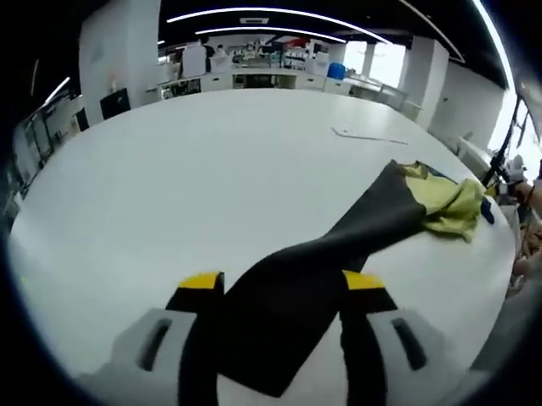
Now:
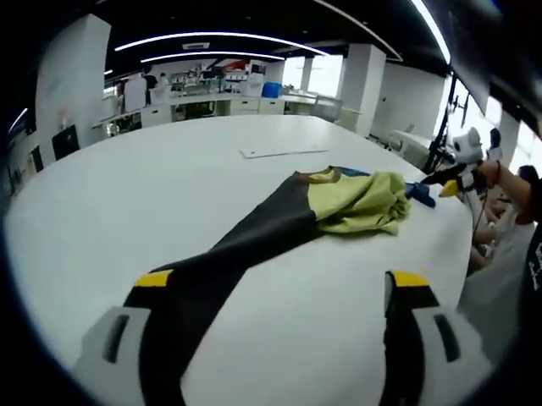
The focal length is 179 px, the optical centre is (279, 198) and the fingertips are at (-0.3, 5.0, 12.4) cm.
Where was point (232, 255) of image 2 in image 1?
[352, 240]
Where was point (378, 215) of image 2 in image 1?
[462, 220]
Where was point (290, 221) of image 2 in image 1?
[406, 212]
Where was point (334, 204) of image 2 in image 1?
[437, 202]
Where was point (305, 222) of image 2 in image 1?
[417, 215]
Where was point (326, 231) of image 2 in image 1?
[427, 227]
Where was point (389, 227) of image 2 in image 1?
[467, 234]
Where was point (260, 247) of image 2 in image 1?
[380, 234]
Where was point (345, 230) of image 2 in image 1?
[441, 229]
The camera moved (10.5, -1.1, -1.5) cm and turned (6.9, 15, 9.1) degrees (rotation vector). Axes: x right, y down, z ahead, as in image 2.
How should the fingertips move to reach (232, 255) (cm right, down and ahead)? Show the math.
Match in image 1: (352, 240)
Lens distortion: too large to triangulate
Depth by eye ≈ 20.0 cm
Right of the camera ≈ -5.6 cm
Down from the camera ≈ 6.7 cm
From the fingertips = (right, down, depth) - fingertips = (-5.6, 6.7, 20.0) - (-0.3, 5.0, 12.4) = (-5.3, 1.7, 7.6) cm
Between the fingers? no
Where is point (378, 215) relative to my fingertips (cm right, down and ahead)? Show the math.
Match in image 1: (462, 220)
Lens distortion: too large to triangulate
Depth by eye ≈ 28.3 cm
Right of the camera ≈ 17.8 cm
Down from the camera ≈ 3.0 cm
From the fingertips = (right, down, depth) - fingertips = (17.8, 3.0, 28.3) - (-0.3, 5.0, 12.4) = (18.1, -2.0, 15.9) cm
Between the fingers? no
